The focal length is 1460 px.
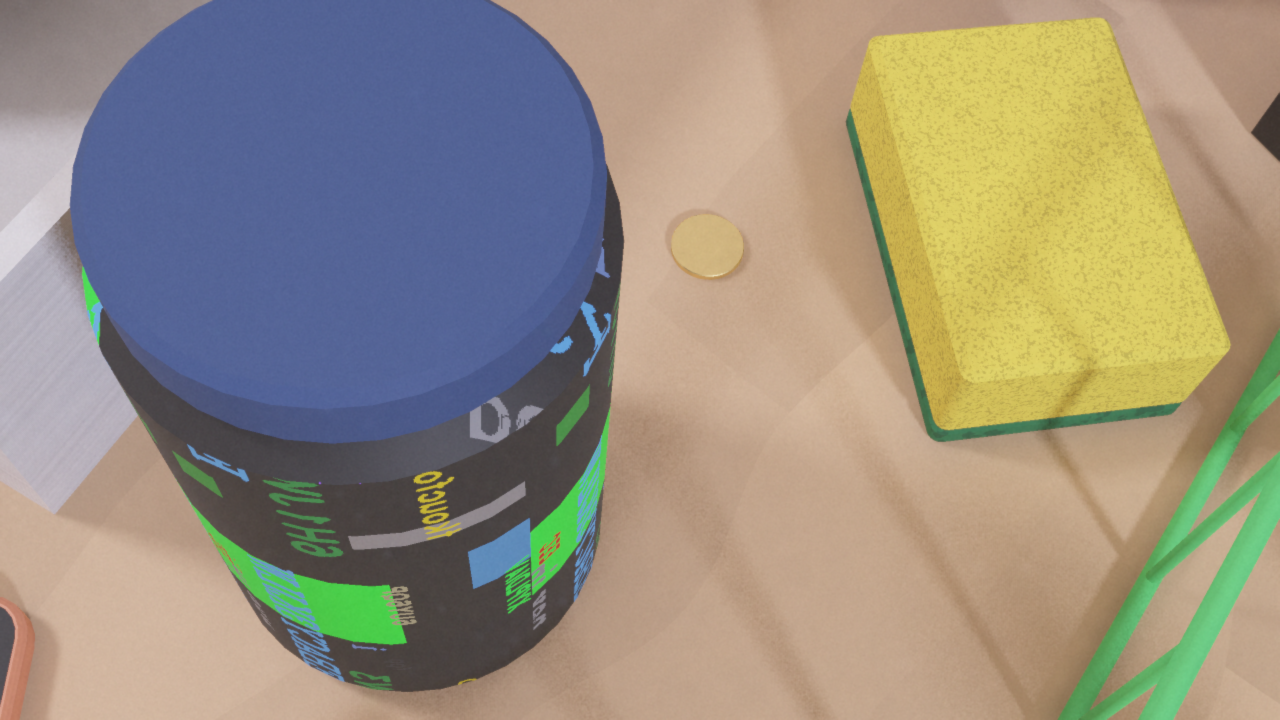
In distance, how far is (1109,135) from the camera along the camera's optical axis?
34.6 cm

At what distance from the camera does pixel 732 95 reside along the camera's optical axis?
389 millimetres

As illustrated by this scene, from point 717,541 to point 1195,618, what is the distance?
0.377 ft

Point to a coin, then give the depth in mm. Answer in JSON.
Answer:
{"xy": [707, 246], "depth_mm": 364}

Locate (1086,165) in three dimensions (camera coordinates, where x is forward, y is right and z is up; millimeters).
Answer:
(342, 104, 46)

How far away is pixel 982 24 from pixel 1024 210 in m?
0.091

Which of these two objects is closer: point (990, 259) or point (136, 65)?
point (136, 65)

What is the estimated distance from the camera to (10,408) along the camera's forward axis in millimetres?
289

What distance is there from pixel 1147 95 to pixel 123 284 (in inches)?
11.61

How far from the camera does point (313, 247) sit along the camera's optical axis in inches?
7.85

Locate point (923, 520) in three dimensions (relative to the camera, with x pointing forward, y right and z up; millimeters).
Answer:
(336, 65, -37)

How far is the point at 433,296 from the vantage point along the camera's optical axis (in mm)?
197

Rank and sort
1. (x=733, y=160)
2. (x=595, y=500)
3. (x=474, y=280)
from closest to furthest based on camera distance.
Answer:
(x=474, y=280) → (x=595, y=500) → (x=733, y=160)

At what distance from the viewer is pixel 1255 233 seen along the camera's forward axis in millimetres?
377

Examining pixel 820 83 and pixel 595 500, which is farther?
pixel 820 83

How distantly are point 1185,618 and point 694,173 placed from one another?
0.159m

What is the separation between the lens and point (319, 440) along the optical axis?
0.655 ft

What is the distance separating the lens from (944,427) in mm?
337
